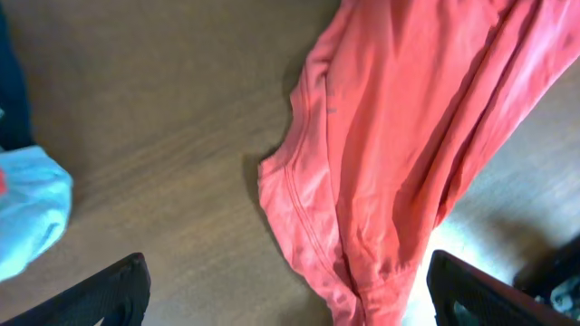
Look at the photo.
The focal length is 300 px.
**What forward distance along the approach axis separates the fingertips from the pale blue garment at 26,217 (inches)?**
4.3 inches

**Figure out whether the pale blue garment at 26,217 lies left or right of the hand.**
left

